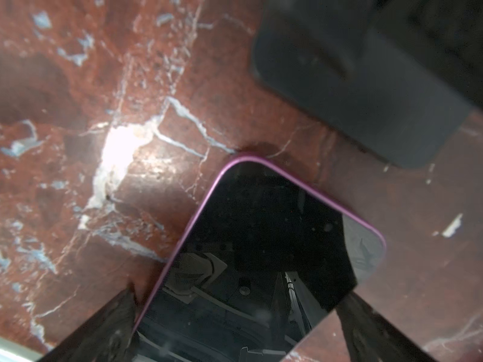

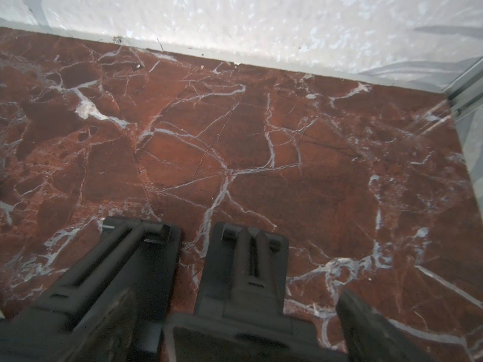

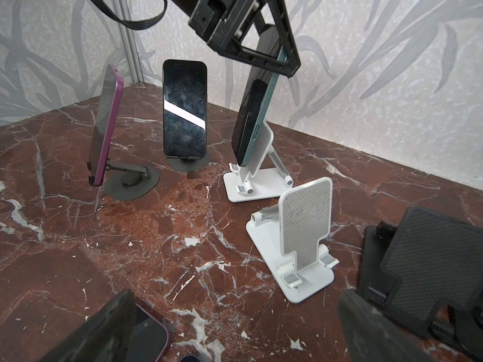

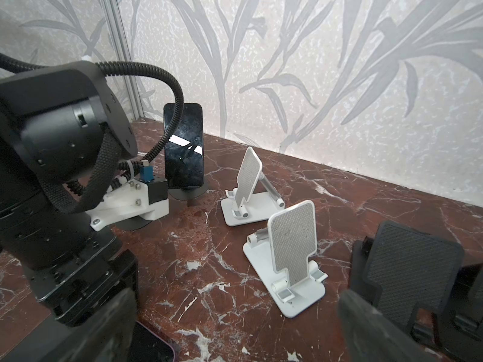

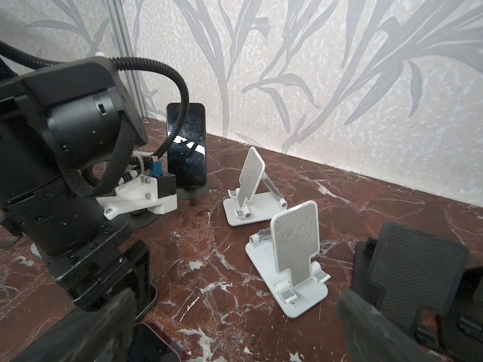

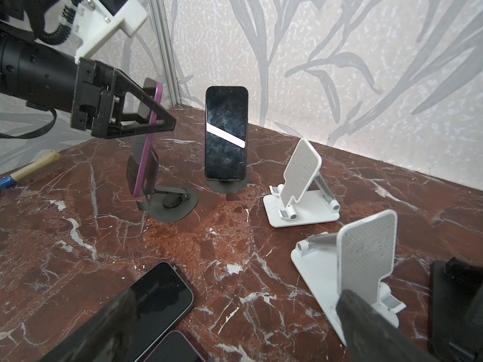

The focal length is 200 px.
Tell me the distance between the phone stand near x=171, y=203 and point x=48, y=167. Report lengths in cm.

about 34.4 cm

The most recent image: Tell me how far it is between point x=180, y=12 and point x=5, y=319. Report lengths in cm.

about 74.5 cm

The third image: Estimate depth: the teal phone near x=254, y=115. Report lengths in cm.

about 23.9 cm

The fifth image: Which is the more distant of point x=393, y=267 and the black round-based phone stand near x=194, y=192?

the black round-based phone stand near x=194, y=192

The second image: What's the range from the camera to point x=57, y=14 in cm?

about 28.0 cm

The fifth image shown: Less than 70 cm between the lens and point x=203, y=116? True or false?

true

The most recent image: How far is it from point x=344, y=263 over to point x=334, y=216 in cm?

about 14.7 cm

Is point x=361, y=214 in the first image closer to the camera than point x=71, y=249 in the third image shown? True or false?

true

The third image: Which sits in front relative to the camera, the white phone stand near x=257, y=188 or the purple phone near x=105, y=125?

the purple phone

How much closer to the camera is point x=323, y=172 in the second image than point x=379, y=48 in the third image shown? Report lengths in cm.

17.1 cm

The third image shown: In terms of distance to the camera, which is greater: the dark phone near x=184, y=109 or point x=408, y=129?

point x=408, y=129

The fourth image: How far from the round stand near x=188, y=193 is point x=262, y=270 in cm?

about 21.4 cm

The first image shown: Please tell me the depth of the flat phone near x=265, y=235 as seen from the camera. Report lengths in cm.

about 8.0 cm

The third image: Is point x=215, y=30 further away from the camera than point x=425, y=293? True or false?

false

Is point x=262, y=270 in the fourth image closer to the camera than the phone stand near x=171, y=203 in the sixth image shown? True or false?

true

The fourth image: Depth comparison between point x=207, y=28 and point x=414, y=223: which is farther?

point x=207, y=28

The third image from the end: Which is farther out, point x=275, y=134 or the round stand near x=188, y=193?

point x=275, y=134

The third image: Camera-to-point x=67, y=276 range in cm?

about 22.5 cm

